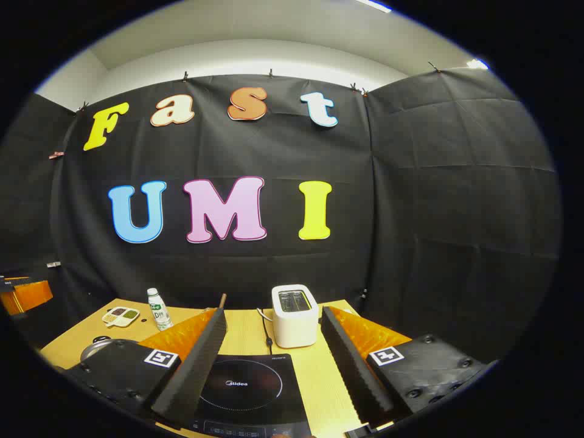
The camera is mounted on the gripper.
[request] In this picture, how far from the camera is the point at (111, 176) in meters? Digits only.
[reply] 0.665
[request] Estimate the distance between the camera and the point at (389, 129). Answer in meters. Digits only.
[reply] 0.958
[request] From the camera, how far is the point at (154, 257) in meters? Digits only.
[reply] 0.784
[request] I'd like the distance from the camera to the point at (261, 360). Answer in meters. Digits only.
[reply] 0.384
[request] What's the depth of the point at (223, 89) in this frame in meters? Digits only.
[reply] 0.839
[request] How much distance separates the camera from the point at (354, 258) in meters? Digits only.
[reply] 1.043
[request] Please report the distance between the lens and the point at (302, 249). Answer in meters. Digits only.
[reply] 0.965
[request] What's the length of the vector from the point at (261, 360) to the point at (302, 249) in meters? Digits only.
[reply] 0.643
